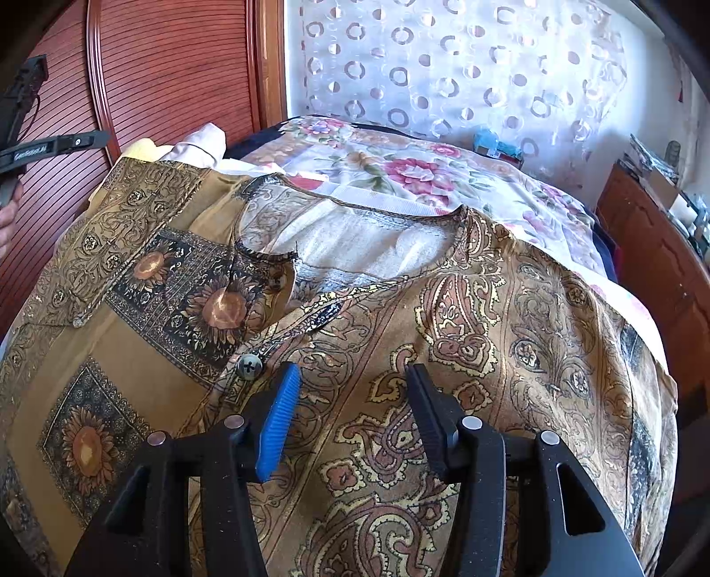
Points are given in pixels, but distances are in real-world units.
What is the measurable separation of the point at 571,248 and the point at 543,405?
32.37 inches

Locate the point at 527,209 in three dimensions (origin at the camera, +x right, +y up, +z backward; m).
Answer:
(0.585, 0.315, -0.757)

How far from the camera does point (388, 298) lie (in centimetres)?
15.9

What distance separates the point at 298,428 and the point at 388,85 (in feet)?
6.26

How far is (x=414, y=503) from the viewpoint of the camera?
9.2 centimetres

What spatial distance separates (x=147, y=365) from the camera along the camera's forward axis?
12.9 centimetres

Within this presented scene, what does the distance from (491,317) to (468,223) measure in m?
0.09

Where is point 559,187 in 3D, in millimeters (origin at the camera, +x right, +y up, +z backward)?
(1329, 745, -1297)

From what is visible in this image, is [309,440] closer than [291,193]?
Yes

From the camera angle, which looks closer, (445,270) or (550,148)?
(445,270)

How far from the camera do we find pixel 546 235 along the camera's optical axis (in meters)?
0.68

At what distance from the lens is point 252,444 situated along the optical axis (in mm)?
64

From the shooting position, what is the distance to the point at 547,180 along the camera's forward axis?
1315 millimetres

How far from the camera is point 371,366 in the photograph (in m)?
0.13

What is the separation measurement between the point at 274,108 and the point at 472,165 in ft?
4.93

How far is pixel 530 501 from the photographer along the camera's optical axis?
0.154 ft

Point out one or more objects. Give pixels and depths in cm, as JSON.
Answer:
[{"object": "mustard patterned blouse", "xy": [400, 311], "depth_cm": 15.4}]

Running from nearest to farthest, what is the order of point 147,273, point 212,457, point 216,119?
point 212,457
point 147,273
point 216,119
